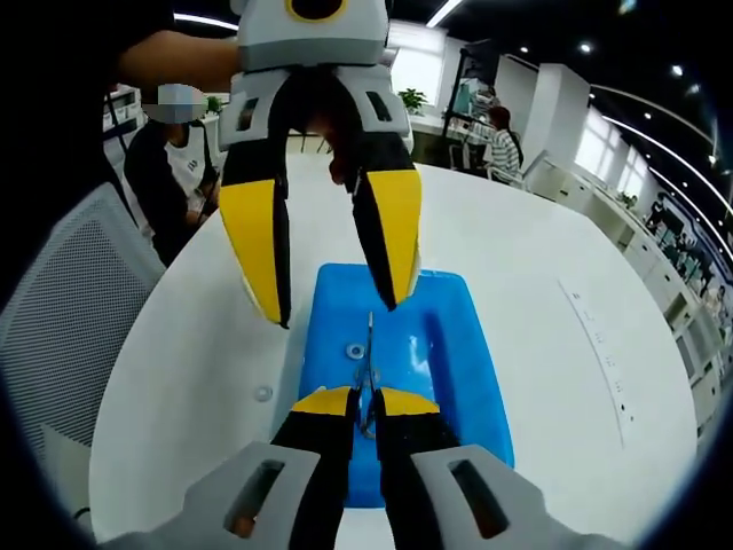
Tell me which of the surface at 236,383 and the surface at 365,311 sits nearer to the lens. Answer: the surface at 236,383
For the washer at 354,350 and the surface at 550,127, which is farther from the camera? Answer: the surface at 550,127
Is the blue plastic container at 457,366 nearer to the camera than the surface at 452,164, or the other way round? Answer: the blue plastic container at 457,366
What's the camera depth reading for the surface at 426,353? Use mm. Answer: 201 millimetres
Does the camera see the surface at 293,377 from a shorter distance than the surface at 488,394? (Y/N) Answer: N
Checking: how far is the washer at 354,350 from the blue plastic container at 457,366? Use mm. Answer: 86 millimetres
